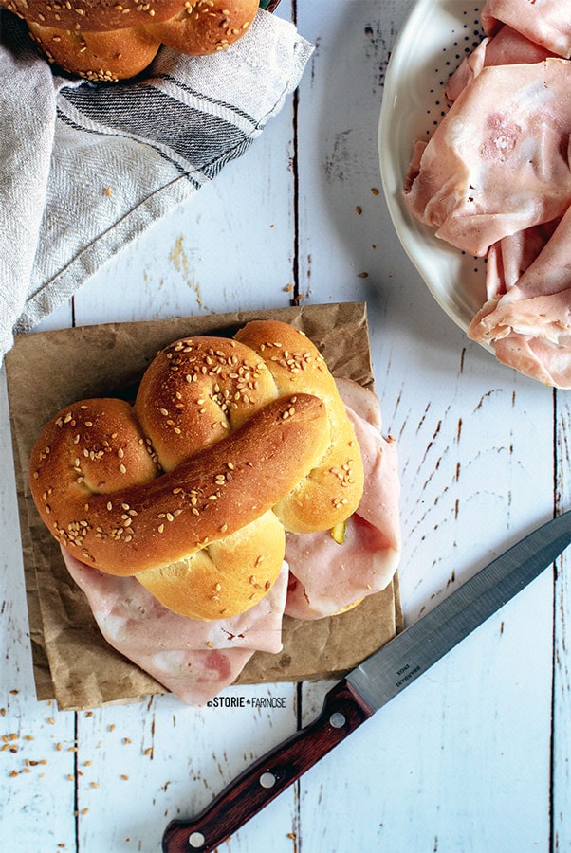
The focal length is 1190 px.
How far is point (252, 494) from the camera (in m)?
0.48
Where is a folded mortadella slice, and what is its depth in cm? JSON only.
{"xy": [363, 530], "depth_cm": 53.9}
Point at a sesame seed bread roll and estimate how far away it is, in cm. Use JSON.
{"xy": [203, 469], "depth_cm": 48.2}
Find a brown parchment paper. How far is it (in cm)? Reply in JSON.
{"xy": [46, 570], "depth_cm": 53.8}
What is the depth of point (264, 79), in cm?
51.7
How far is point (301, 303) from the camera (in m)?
0.55
